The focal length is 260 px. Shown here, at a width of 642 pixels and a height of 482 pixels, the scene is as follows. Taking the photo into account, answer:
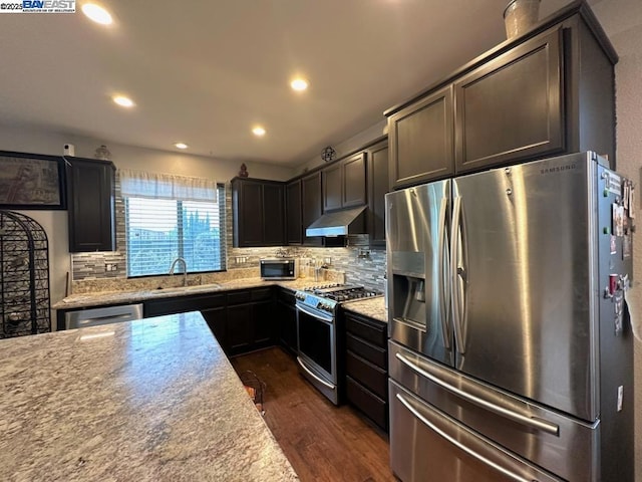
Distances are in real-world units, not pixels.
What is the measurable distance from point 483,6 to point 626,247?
1.44 m

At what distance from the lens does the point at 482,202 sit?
124 cm

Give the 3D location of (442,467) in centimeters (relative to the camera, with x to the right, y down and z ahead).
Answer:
(65, 121, 141)

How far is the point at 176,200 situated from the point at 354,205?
104 inches

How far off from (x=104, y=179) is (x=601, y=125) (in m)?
4.36

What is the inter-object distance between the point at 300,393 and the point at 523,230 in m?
2.51

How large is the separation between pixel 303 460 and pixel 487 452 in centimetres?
126

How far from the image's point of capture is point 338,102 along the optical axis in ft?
8.19

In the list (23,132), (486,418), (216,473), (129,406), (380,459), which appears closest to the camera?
(216,473)

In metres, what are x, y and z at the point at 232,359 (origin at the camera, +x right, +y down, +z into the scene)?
(-1.18, 1.58, 3.52)

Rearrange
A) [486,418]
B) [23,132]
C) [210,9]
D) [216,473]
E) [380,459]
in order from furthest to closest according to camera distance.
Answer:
[23,132], [380,459], [210,9], [486,418], [216,473]

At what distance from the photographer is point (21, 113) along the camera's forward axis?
8.55 ft

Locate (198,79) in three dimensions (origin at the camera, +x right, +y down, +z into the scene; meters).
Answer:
(-0.97, -1.27, 2.08)

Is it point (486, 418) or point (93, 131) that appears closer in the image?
point (486, 418)

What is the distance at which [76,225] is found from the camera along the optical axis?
305cm

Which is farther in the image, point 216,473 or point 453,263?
point 453,263

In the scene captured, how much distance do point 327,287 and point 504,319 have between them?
2.22 metres

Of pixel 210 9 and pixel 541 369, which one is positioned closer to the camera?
pixel 541 369

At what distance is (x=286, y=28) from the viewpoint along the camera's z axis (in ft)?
5.24

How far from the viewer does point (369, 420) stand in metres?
2.21

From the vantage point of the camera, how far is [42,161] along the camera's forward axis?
119 inches

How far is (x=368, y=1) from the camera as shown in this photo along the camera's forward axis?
1.42 m

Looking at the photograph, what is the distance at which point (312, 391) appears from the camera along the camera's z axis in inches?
109
